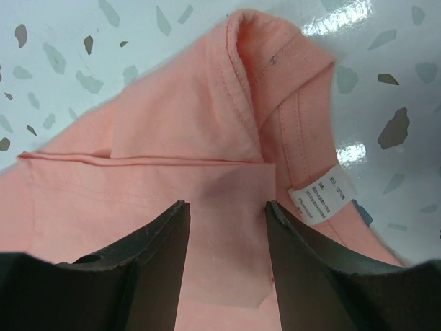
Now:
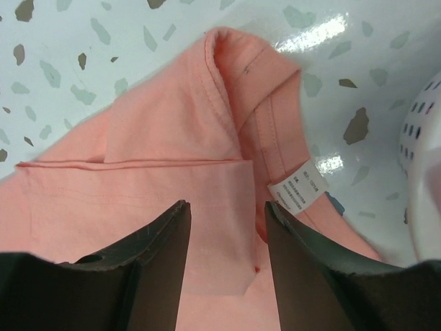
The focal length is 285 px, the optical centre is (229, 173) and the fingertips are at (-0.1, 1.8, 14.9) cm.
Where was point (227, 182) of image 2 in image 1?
[244, 185]
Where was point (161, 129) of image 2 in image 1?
[173, 124]
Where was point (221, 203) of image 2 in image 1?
[236, 208]
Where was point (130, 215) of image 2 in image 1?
[136, 215]
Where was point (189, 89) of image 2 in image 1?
[206, 80]
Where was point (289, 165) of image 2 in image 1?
[314, 169]
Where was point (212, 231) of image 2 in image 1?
[226, 238]
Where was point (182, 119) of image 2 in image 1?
[197, 113]
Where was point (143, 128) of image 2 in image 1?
[153, 122]
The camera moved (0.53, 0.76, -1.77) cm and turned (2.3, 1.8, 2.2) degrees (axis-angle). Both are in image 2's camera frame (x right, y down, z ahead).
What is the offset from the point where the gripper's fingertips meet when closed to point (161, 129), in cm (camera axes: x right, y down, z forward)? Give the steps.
Same point in image 1: (173, 124)
Lens distortion: small
Corrected for the turn = (173, 124) rotated by (-2.3, -1.8, -2.2) degrees = (162, 138)
Parallax in y = 138 - 129 = 9 px, too small to triangulate
Estimated depth ~ 17.8 cm
Right of the camera = (x - centre x) * depth / focal length = (161 - 229) * 17.8 / 285 = -4.2 cm
Down from the camera = (y - centre y) * depth / focal length = (129 - 173) * 17.8 / 285 = -2.7 cm
Offset = (right, down, depth) - fingertips = (-4.2, -2.7, 17.8) - (-0.1, 1.8, 14.9) = (-4.1, -4.5, 2.9) cm
If I closed now, would that point be between the fingertips? no
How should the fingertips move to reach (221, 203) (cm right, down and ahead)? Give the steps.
Same point in image 1: (236, 208)
Lens distortion: small
Corrected for the turn = (236, 208) rotated by (-2.3, -1.8, -2.2) degrees = (229, 220)
Parallax in y = 220 - 203 = 17 px
Pixels from centre = 220 - 173 = 47 px
Depth = (focal length * move down - pixels from centre * move ahead) / parallax = (285 * 0.76 - 47 * (-1.77)) / 17 = (216.6 - (-83.19)) / 17 = 299.79 / 17 = 17.6 cm
Right of the camera = (x - centre x) * depth / focal length = (221 - 229) * 17.6 / 285 = -0.5 cm
Down from the camera = (y - centre y) * depth / focal length = (203 - 173) * 17.6 / 285 = 1.9 cm
Offset = (right, down, depth) - fingertips = (-0.5, 1.9, 17.6) - (-0.1, 1.8, 14.9) = (-0.4, 0.1, 2.7) cm
If I closed now, would that point be between the fingertips? no
